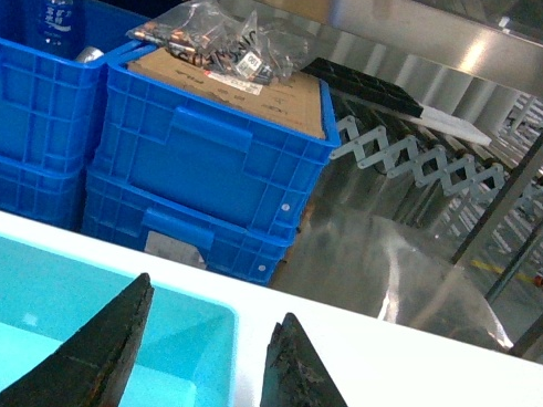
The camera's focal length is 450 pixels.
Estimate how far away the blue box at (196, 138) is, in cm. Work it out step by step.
Real size ≈ 29.0 cm
Edges: (104, 119), (324, 164)
Size in pixels = √((324 − 104)² + (164 − 119)²) = 225 px
Depth = focal length × real size / size in pixels = 450 × 29.0 / 225 = 58.0 cm
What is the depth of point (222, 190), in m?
0.601
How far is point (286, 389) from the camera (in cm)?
7.8
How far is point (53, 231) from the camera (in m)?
0.559
